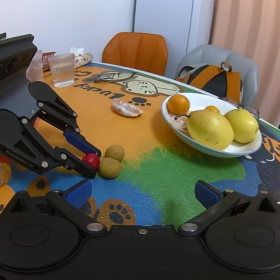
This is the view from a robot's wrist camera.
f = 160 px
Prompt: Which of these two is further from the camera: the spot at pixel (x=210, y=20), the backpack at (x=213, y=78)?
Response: The spot at pixel (x=210, y=20)

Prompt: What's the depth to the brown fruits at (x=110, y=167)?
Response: Around 7.4 inches

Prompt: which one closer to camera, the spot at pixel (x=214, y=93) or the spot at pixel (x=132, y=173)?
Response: The spot at pixel (x=132, y=173)

